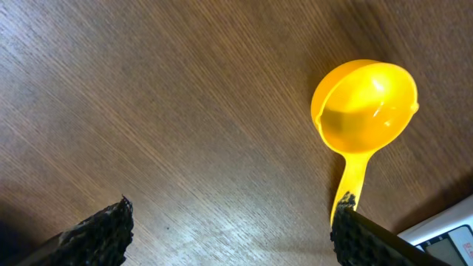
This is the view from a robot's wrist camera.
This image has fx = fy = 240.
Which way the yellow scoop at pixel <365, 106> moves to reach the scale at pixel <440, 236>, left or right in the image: right.
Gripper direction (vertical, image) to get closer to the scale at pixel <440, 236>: down.
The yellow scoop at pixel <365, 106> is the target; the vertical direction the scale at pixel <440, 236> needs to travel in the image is up.
